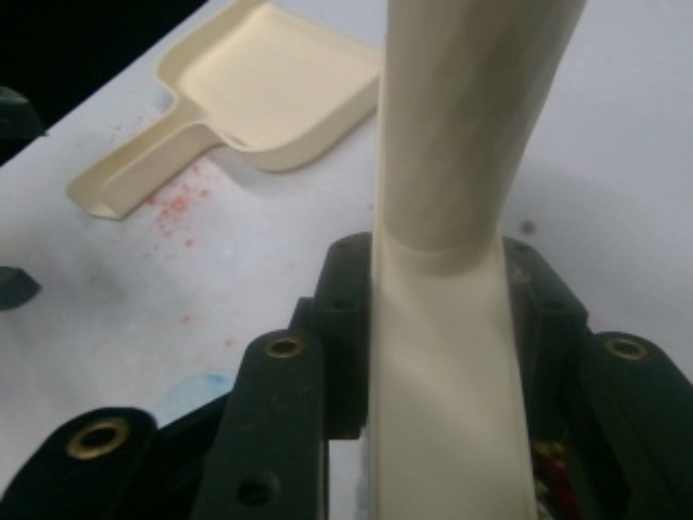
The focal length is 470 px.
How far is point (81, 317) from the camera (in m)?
0.232
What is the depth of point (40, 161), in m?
0.328
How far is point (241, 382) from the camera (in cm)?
6.5
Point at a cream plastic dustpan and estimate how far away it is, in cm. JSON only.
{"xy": [269, 81], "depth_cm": 29.4}
